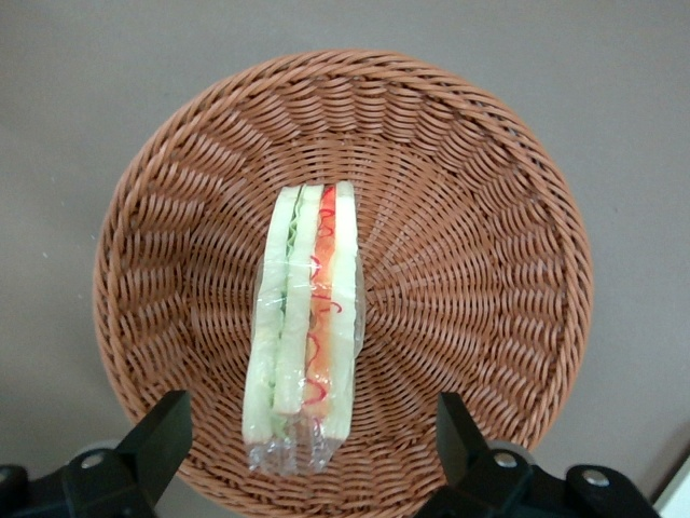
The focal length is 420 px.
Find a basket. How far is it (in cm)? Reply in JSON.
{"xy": [475, 248], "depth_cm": 28.2}
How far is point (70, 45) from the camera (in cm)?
27.0
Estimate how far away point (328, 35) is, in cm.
27.5
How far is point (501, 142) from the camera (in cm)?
23.4
